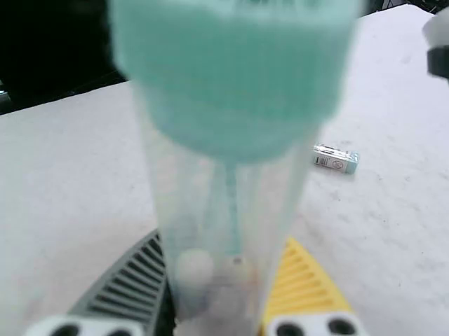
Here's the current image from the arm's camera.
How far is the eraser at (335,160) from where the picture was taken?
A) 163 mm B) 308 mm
B
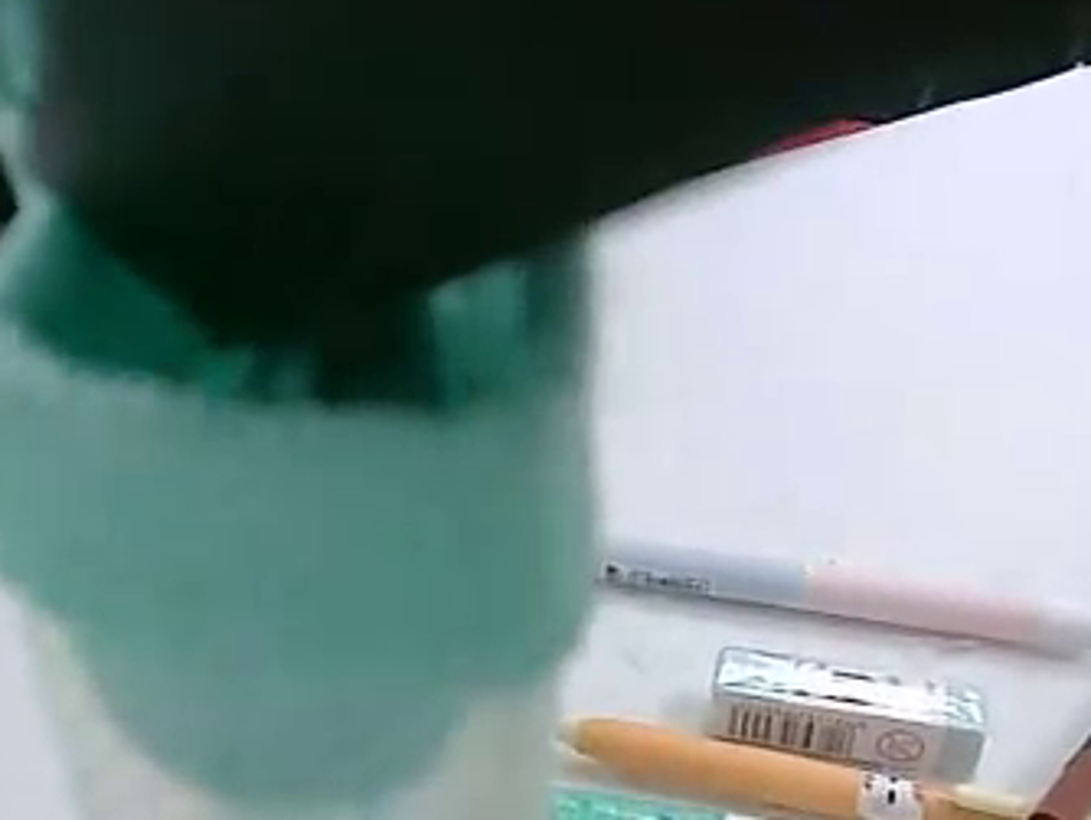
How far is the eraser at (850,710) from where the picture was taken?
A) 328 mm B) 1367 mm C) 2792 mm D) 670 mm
A
